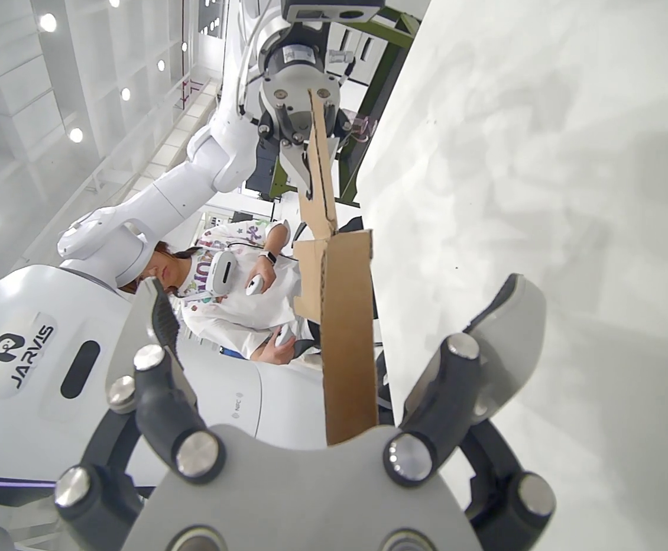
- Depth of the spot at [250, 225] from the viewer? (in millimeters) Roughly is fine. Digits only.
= 1044
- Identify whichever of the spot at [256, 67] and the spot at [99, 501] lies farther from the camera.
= spot at [256, 67]
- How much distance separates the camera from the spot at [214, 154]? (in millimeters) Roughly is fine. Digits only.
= 471
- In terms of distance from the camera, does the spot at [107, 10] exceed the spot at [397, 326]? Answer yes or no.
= Yes
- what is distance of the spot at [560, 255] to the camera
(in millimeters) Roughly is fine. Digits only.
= 204
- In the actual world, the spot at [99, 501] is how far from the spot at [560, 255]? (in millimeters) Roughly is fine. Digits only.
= 268
